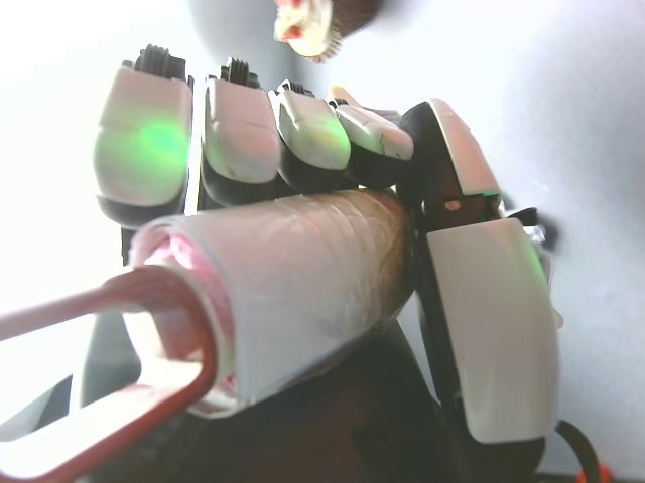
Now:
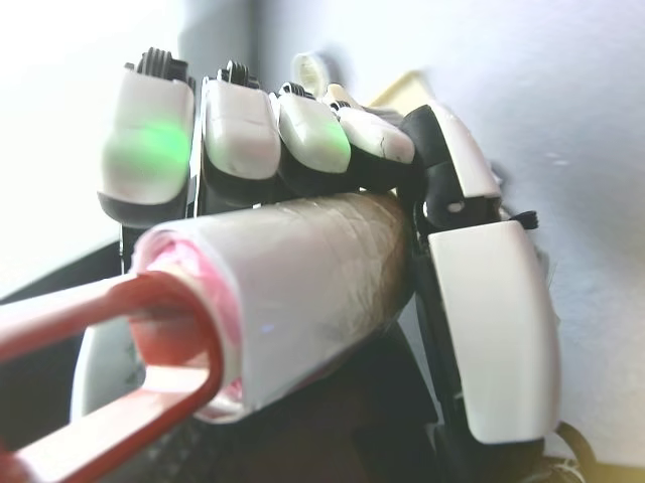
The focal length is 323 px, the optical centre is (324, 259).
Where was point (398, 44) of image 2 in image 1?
[397, 110]
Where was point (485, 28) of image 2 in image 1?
[457, 91]
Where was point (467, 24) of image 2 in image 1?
[443, 90]
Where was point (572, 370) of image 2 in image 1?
[614, 382]
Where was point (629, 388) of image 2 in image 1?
out of view
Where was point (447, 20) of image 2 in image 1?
[429, 88]
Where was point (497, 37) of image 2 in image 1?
[467, 97]
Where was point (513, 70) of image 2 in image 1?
[485, 120]
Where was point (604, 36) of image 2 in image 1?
[545, 86]
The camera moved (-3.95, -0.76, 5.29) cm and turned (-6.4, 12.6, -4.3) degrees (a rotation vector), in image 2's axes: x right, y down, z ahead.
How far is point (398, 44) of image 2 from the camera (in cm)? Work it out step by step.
Match in image 1: (397, 110)
Lens distortion: too large to triangulate
Depth ~ 23.1 cm
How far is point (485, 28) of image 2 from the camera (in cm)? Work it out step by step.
Match in image 1: (457, 91)
Lens distortion: too large to triangulate
Depth ~ 18.6 cm
